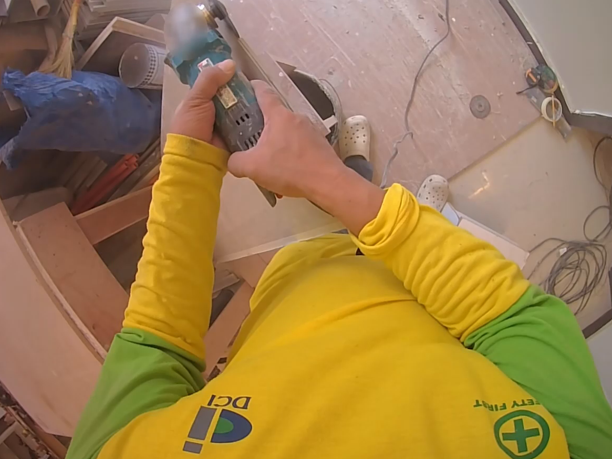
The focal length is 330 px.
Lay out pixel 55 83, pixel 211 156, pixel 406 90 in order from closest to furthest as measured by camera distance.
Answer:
1. pixel 211 156
2. pixel 55 83
3. pixel 406 90

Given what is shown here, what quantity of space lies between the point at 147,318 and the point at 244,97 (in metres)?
0.260

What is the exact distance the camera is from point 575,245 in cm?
112.9

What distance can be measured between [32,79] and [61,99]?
0.365 ft

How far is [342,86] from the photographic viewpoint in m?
1.146

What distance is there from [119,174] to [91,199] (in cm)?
29.6

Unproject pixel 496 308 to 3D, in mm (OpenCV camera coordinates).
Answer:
(170, 73, 249)

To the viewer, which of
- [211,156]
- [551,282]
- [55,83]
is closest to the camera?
[211,156]

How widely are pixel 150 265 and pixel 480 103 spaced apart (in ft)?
3.925

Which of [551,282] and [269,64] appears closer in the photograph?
[269,64]

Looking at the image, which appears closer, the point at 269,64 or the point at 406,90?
the point at 269,64

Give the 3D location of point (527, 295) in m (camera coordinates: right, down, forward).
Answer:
(0.199, 0.064, 0.239)

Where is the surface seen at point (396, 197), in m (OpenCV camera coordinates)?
(0.081, -0.028, 0.281)

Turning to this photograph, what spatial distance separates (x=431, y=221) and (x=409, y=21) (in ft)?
3.512

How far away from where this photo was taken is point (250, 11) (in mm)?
1080

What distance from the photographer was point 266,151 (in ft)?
0.972

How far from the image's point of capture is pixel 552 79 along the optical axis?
86.5cm

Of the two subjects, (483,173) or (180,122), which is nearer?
(180,122)

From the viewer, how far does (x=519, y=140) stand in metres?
1.064

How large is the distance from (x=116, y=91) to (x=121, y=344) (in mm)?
915

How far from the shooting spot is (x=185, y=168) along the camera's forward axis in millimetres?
305

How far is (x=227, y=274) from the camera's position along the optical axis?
60.61 inches

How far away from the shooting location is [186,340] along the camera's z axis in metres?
0.331
